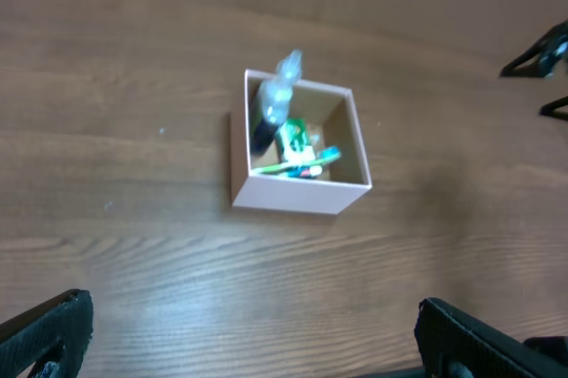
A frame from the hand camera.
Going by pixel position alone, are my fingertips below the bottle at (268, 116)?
Yes.

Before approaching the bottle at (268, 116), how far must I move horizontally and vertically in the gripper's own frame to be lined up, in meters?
0.023 m right, then 0.052 m down.

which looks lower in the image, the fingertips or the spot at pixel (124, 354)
The spot at pixel (124, 354).

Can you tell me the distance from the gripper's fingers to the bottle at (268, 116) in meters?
0.434 m.

